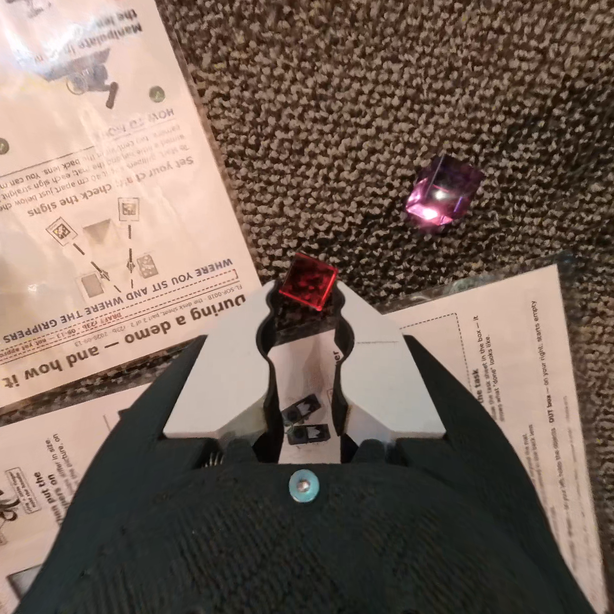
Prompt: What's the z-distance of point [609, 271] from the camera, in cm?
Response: around 17.1 centimetres

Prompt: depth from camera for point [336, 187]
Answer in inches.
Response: around 6.0 inches

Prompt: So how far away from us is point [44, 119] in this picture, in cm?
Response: around 13.8 centimetres

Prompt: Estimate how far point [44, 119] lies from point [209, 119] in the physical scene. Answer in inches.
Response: around 3.4 inches

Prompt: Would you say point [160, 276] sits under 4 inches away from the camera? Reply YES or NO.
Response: NO

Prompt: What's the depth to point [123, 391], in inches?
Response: around 6.1 inches

